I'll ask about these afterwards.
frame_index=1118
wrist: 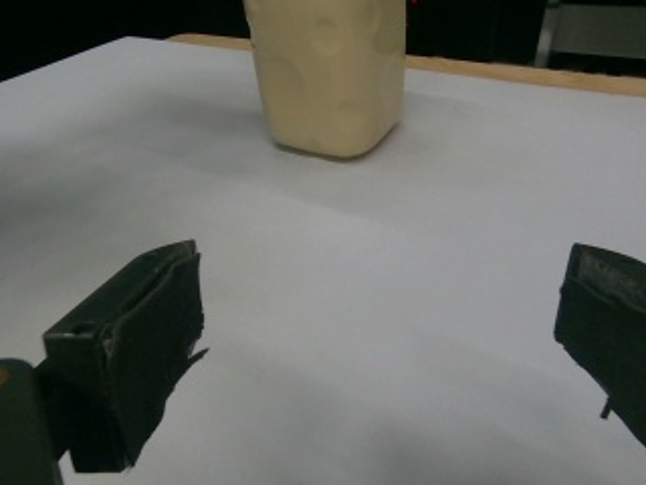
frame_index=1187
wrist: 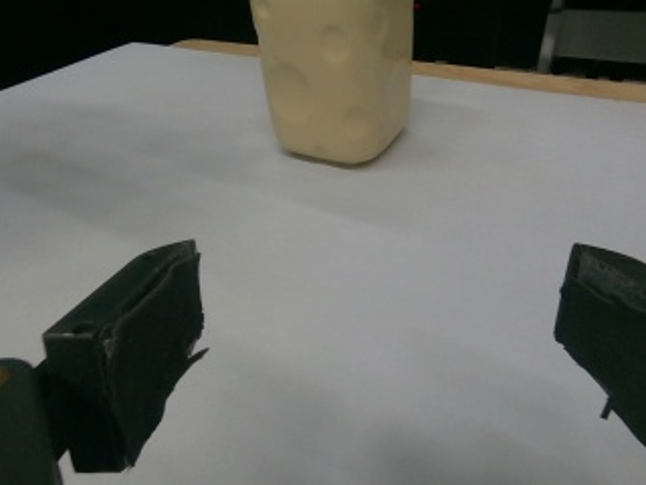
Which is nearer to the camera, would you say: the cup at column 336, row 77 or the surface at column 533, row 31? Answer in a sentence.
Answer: Pretty sure it's the cup at column 336, row 77.
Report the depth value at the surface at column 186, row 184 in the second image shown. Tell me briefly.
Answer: Roughly 30.4 centimeters from the viewpoint.
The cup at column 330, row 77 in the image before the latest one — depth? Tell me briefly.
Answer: Estimated at 25.6 centimeters.
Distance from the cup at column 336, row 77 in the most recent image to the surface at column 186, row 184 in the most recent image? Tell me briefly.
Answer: About 12.6 centimeters, straight-line.
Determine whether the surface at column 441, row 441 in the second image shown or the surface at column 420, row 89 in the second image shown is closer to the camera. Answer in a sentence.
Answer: The surface at column 441, row 441 in the second image shown is nearer.
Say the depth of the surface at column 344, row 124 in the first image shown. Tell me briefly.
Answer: Close to 27.4 centimeters.
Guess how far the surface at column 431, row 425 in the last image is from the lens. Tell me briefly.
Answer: Estimated at 15.6 centimeters.
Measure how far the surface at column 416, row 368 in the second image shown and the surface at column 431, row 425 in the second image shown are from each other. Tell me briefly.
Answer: 2.4 centimeters
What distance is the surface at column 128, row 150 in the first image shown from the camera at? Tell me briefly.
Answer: 34.3 centimeters or so.
